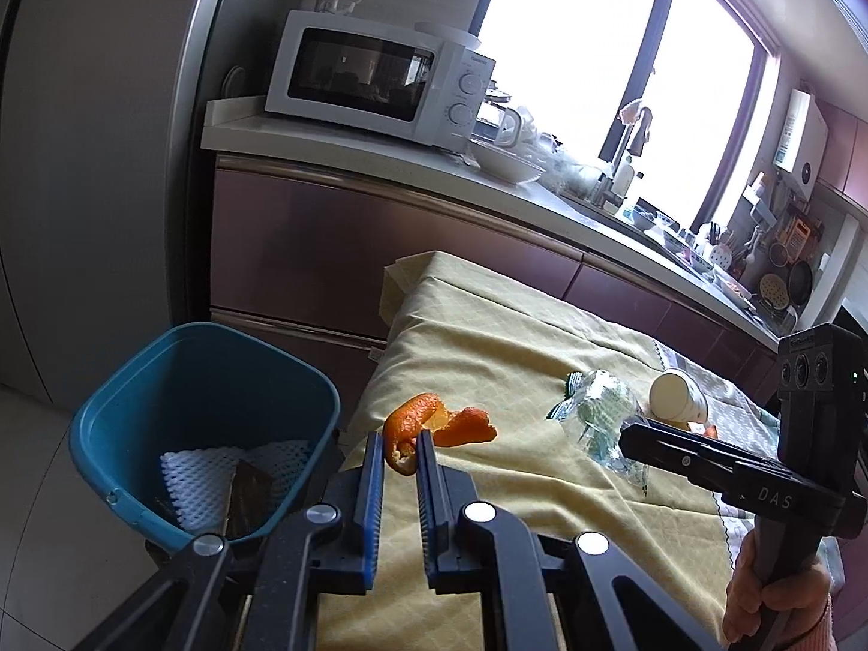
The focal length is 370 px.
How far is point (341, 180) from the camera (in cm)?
55.9
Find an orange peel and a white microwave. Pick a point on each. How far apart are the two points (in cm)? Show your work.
Orange peel: at (451, 430), depth ≈ 14.2 cm
White microwave: at (381, 78), depth ≈ 60.8 cm
Offset across the image ≈ 58.7 cm
Depth offset = 60.8 − 14.2 = 46.6 cm
Straight-line distance = √(offset across the image² + depth offset²) = √(58.7² + 46.6²) = 74.9 cm
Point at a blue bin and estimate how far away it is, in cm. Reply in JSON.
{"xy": [204, 386], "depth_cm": 35.2}
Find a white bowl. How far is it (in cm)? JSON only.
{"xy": [498, 162], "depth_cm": 69.4}
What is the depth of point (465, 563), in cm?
6.7
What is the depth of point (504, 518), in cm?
7.6
